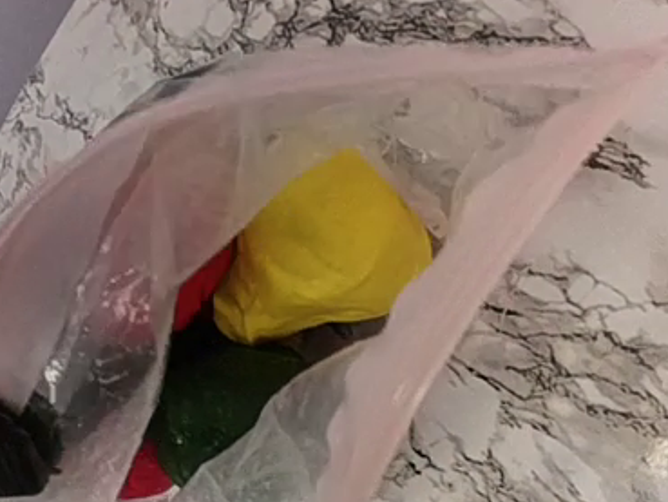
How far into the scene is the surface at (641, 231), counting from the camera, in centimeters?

22.4

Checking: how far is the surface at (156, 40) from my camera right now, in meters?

0.444

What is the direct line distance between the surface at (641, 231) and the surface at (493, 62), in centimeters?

10.6

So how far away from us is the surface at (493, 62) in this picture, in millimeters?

277

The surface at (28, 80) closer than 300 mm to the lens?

No

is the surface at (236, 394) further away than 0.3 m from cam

No

